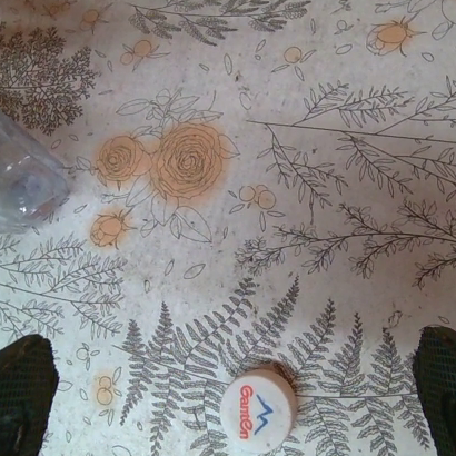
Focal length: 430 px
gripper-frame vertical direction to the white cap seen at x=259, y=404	Down
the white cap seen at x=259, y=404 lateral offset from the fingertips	Right: 1.1 centimeters
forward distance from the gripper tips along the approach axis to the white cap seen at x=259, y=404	5.2 centimeters
